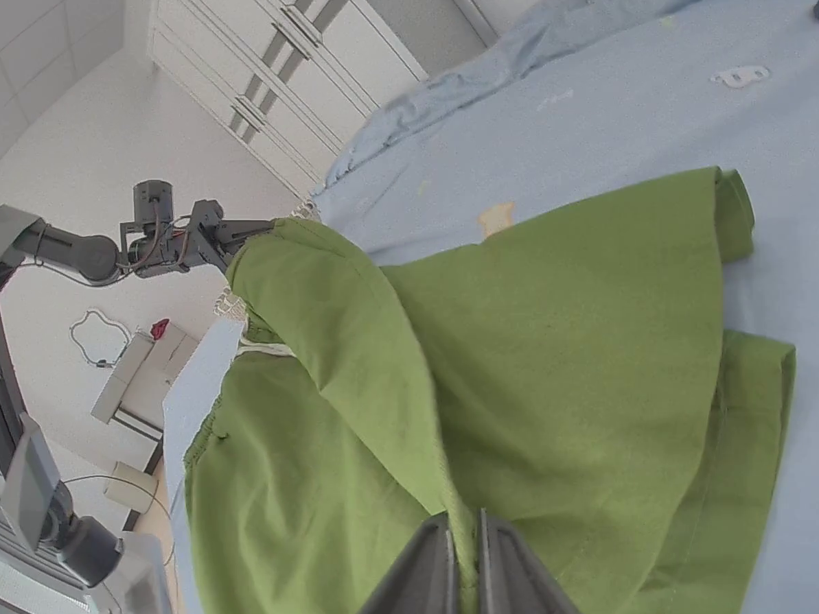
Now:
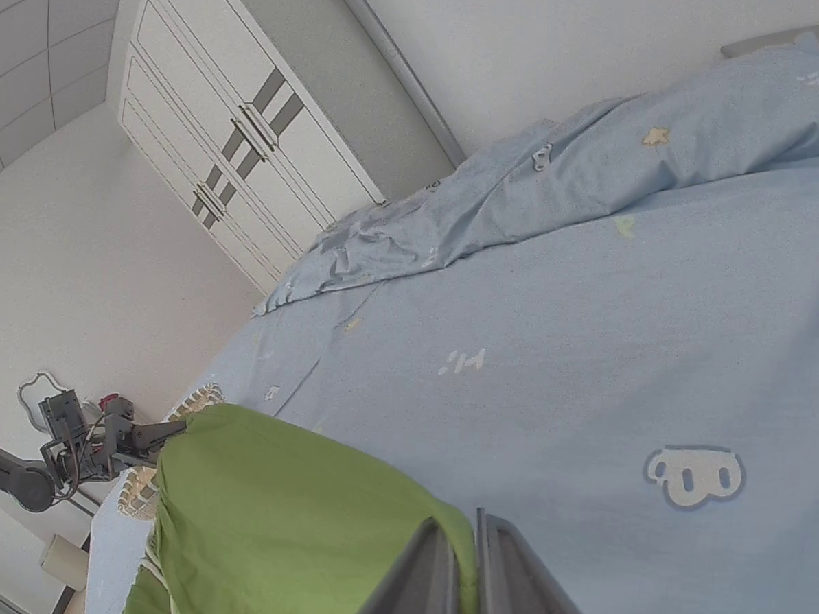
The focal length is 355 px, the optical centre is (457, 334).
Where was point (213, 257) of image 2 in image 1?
[253, 172]
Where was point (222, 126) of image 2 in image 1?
[262, 33]
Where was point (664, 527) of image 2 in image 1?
[730, 95]
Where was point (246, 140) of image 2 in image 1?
[287, 42]
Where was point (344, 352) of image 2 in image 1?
[435, 148]
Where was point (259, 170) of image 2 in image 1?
[302, 70]
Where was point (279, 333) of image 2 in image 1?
[350, 184]
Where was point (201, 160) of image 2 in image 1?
[239, 73]
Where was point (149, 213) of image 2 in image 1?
[186, 138]
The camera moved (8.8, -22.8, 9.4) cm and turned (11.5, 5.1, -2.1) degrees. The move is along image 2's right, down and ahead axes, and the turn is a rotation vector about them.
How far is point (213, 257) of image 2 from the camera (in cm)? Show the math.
Match in image 1: (253, 172)
Lens distortion: too large to triangulate
Depth by eye ≈ 218.8 cm
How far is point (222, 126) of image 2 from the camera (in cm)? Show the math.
Match in image 1: (262, 33)
Lens distortion: too large to triangulate
Depth by eye ≈ 128.2 cm
